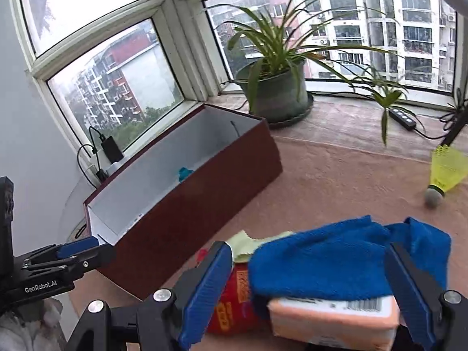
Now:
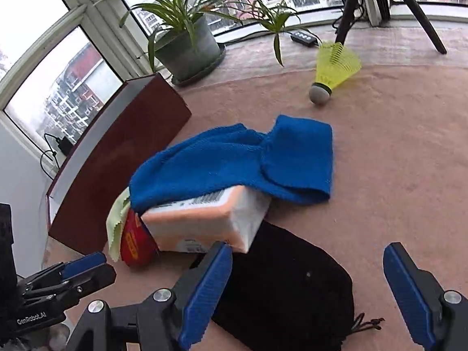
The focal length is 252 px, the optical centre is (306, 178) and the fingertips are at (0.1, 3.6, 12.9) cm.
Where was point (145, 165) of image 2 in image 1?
[272, 246]
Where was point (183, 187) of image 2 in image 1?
[331, 287]
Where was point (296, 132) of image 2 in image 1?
[431, 243]
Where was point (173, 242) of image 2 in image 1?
[305, 335]
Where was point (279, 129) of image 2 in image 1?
[420, 239]
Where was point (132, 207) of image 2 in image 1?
[255, 291]
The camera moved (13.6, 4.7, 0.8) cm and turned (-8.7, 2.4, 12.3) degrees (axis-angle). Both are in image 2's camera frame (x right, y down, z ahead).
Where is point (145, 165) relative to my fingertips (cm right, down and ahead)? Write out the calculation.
Same point in image 1: (272, 246)
Lens distortion: too large to triangulate
Depth by eye ≈ 22.0 cm
Right of the camera ≈ -16.5 cm
Down from the camera ≈ -1.3 cm
From the fingertips = (right, down, depth) - fingertips = (-16.5, -1.3, 22.0) - (0.1, 3.6, 12.9) = (-16.6, -4.9, 9.1) cm
Between the fingers? no
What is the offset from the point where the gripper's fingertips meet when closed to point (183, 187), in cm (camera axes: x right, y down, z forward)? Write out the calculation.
Same point in image 1: (331, 287)
Lens distortion: too large to triangulate
Depth by eye ≈ 20.0 cm
Right of the camera ≈ -10.7 cm
Down from the camera ≈ 0.8 cm
From the fingertips = (right, down, depth) - fingertips = (-10.7, 0.8, 20.0) - (0.1, 3.6, 12.9) = (-10.8, -2.8, 7.1) cm
Between the fingers? no
